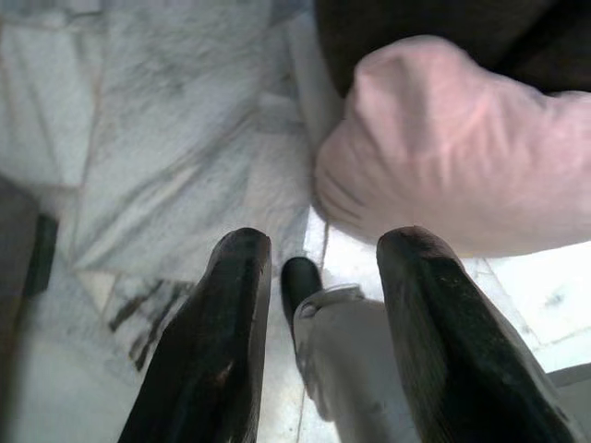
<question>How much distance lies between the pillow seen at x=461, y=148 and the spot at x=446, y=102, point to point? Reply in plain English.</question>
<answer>4.6 cm or so.</answer>
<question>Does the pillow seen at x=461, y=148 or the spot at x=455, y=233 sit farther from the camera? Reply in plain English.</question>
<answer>The more distant is the spot at x=455, y=233.</answer>
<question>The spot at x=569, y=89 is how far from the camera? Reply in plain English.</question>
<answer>It's about 36.3 cm away.</answer>
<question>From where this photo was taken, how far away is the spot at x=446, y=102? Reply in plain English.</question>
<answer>Around 32.7 cm.</answer>
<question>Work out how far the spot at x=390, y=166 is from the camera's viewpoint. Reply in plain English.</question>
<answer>Around 38.3 cm.</answer>
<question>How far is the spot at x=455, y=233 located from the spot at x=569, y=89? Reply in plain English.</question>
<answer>About 18.2 cm, straight-line.</answer>
